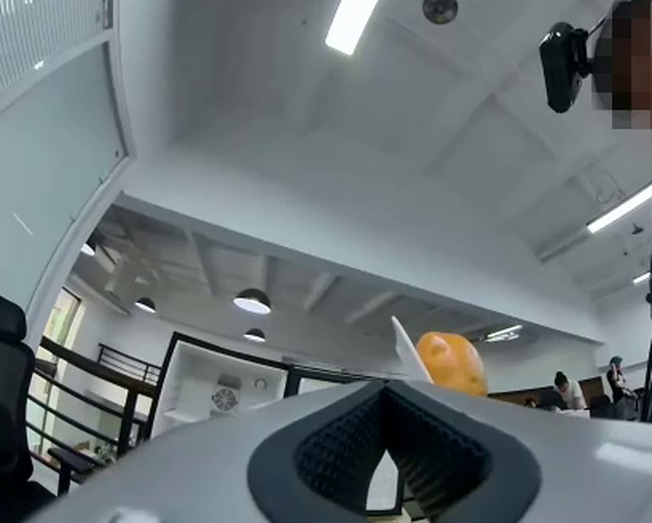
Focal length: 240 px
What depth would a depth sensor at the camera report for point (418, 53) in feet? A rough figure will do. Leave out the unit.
6
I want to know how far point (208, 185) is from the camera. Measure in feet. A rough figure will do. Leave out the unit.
6
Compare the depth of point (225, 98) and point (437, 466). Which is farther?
point (225, 98)
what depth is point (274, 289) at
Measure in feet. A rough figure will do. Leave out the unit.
19
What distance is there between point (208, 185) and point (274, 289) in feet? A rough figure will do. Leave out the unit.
13
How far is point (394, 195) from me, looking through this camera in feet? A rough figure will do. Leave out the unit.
9
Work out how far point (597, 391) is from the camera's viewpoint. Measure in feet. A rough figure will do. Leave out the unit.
8
